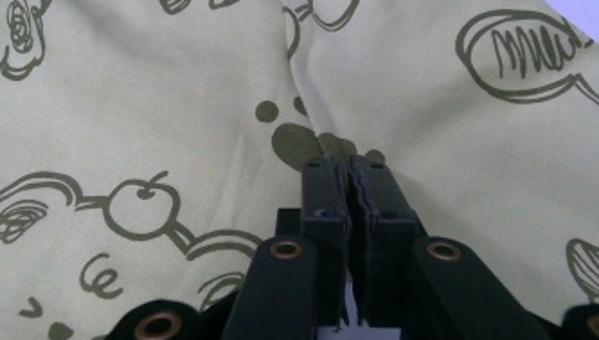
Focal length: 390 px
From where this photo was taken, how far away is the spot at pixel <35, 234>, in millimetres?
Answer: 110 mm
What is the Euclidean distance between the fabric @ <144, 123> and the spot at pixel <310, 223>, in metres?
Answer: 0.074 m
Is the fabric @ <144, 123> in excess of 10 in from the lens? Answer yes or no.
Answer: no
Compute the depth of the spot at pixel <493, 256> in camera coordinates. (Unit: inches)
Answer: 4.2 in
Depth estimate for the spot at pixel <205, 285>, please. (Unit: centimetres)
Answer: 10.1 cm
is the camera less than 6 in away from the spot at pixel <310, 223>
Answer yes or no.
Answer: yes
